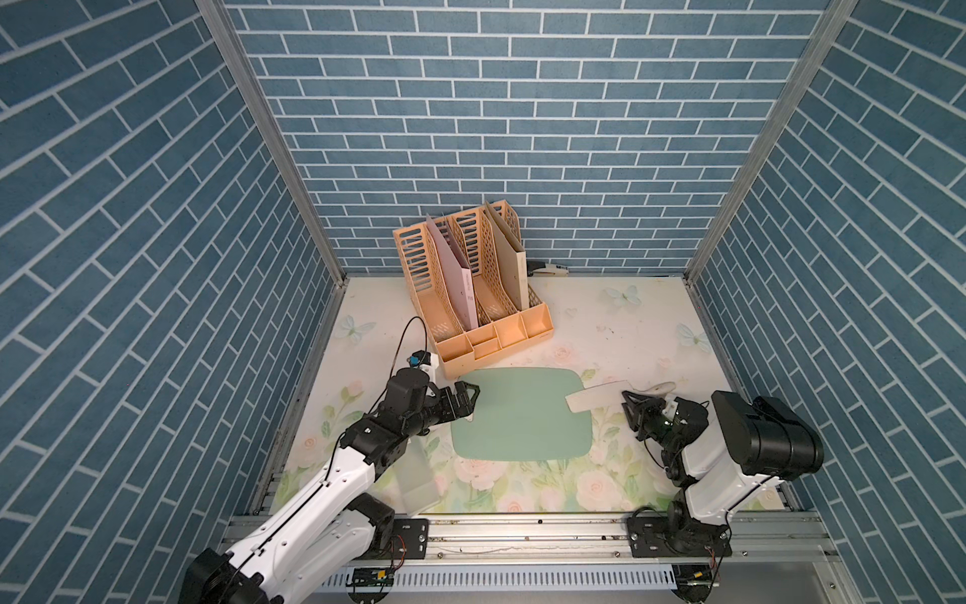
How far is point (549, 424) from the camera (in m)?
0.907
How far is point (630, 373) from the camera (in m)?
1.013
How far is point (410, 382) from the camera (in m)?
0.613
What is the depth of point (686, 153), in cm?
95.5
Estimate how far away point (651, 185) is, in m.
1.023
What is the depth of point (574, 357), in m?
1.039
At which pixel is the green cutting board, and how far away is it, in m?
(517, 414), 0.927 m
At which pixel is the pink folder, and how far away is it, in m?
(458, 276), 0.834 m
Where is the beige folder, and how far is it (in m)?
(514, 255), 0.868 m
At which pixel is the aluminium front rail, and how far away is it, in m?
(812, 536), 0.780 m
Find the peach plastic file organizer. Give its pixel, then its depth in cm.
(466, 270), 82.4 cm
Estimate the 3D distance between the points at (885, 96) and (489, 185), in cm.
79.5
